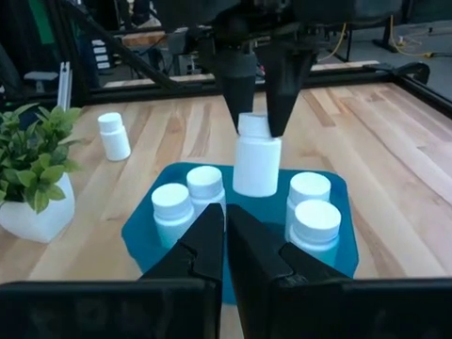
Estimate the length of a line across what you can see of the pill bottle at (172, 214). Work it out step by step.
Actual size ≈ 3.6 cm
Edge pixels: (155, 219), (193, 209)
Apparent size = sqrt((193 - 155)^2 + (219 - 209)^2) = 39 px
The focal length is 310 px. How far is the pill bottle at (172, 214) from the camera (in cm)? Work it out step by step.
Depth = focal length * actual size / apparent size = 310 * 3.6 / 39 = 28.6 cm
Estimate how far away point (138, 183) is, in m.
0.439
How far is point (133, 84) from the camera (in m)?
0.833
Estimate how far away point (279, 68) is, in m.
0.219
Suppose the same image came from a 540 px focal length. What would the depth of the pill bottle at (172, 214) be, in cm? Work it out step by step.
Depth = focal length * actual size / apparent size = 540 * 3.6 / 39 = 49.8 cm
